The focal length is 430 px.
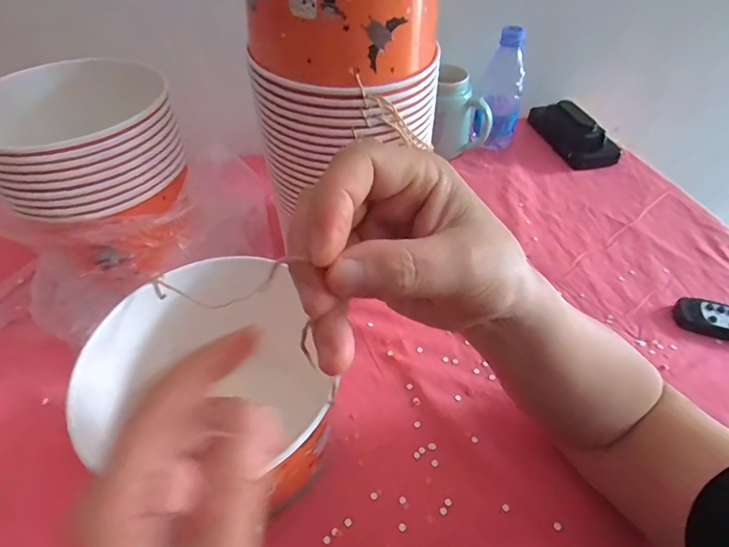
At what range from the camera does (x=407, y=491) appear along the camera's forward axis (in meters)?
0.337

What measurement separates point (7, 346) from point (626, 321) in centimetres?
61.4

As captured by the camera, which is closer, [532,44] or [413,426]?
[413,426]

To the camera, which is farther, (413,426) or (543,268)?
(543,268)

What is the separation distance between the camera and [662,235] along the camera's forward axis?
1.765ft

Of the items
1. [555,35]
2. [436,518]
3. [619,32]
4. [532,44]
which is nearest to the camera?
[436,518]

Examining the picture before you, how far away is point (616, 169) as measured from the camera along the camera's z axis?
62.9 cm

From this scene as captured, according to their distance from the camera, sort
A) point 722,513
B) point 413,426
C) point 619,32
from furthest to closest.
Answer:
1. point 619,32
2. point 413,426
3. point 722,513

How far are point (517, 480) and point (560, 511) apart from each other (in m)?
0.035

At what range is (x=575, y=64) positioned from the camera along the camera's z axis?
0.690 m

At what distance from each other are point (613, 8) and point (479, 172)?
0.786ft

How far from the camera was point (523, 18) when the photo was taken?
0.728 metres

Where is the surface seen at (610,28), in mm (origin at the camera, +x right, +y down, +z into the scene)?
(317, -315, 554)

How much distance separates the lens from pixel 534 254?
1.673 ft

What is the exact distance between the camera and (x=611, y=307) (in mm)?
454

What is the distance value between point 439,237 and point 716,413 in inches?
15.12

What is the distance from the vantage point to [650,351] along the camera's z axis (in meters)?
0.410

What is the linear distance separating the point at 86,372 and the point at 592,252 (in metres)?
0.521

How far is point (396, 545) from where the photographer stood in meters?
0.312

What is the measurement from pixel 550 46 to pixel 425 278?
0.730 metres

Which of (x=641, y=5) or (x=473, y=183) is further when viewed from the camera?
(x=473, y=183)

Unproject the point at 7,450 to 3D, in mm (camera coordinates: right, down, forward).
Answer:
(-293, 145, 352)

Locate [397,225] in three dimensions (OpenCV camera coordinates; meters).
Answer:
(0.013, -0.020, 0.175)
